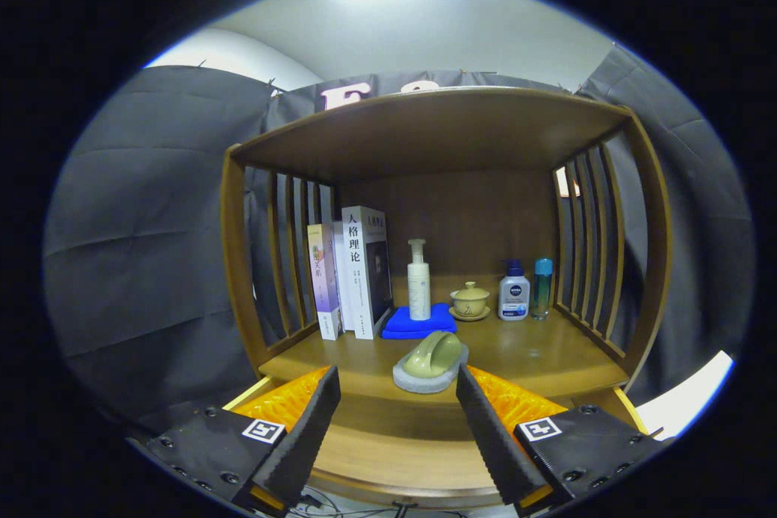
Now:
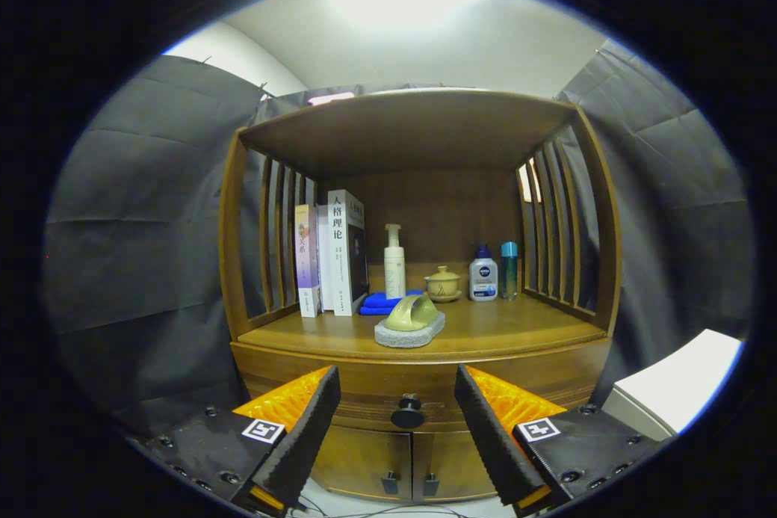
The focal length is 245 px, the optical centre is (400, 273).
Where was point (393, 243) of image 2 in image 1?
[417, 259]
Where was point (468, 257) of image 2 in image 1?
[498, 270]
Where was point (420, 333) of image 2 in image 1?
[440, 379]
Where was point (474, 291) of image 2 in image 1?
[503, 310]
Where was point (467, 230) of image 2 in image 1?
[499, 239]
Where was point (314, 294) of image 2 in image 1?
[333, 316]
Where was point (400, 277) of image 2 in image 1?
[424, 296]
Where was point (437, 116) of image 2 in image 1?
[462, 118]
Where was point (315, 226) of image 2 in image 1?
[331, 246]
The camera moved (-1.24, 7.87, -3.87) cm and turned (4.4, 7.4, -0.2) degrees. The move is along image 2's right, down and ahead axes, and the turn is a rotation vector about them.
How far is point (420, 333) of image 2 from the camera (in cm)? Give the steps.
Same point in image 1: (440, 379)
Lens distortion: too large to triangulate
Depth by eye ≈ 28.7 cm
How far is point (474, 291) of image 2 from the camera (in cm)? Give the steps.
Same point in image 1: (503, 310)
Lens distortion: too large to triangulate
Depth by eye ≈ 52.0 cm
